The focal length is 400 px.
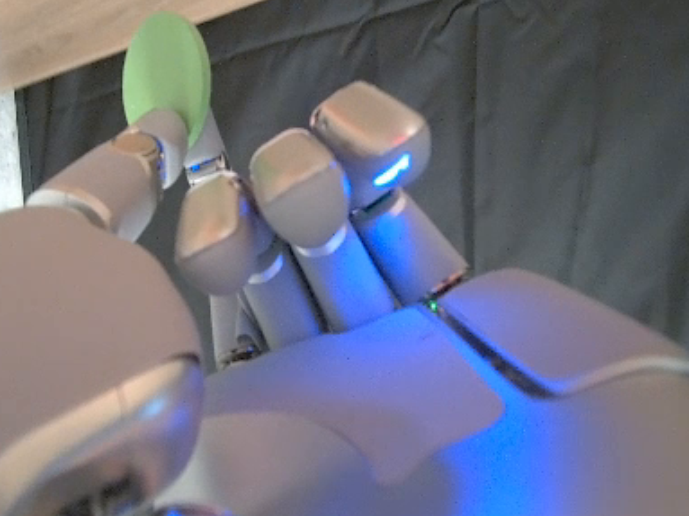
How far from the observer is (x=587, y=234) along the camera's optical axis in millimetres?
485

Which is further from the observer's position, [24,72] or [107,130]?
[107,130]

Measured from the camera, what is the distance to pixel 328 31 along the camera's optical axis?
495 millimetres

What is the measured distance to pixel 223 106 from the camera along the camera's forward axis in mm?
522

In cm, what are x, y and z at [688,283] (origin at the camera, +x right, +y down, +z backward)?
(31.8, 2.0, -47.5)

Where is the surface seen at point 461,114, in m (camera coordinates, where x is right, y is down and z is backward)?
(0.124, -0.150, -0.490)

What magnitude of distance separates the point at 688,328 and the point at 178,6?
0.59 m

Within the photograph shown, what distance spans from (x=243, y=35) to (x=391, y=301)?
1.684 ft

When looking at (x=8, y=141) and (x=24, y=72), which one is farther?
(x=8, y=141)

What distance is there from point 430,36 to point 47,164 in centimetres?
57.7

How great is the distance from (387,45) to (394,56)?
0.59 inches

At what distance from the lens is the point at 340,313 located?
0.10 meters

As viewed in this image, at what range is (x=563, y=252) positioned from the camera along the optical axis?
491mm

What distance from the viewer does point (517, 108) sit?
0.48 metres

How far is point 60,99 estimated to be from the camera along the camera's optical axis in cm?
53.3

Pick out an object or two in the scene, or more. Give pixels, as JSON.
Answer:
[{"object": "small round green coin", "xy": [168, 71]}]

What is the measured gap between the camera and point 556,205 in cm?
48.6
